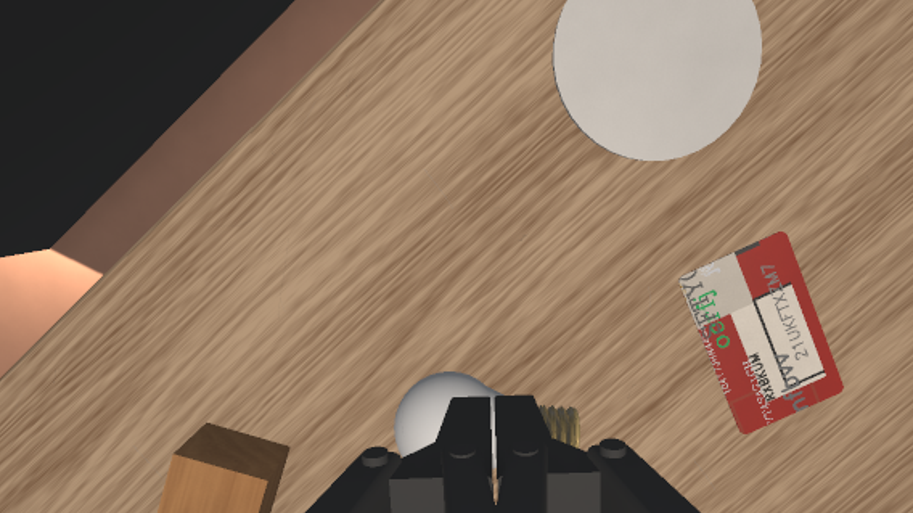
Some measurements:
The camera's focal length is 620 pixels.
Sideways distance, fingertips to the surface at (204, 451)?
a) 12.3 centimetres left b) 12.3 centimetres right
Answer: a
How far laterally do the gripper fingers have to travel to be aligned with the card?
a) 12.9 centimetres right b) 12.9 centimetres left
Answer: a
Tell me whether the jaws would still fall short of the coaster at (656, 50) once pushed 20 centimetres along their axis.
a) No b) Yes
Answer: a
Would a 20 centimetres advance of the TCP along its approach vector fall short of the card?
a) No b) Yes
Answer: a
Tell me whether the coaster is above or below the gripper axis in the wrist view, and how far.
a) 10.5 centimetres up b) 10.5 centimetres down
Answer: a
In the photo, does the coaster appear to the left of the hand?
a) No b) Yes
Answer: a
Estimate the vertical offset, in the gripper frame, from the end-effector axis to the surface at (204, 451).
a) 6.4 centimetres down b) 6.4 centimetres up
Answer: a
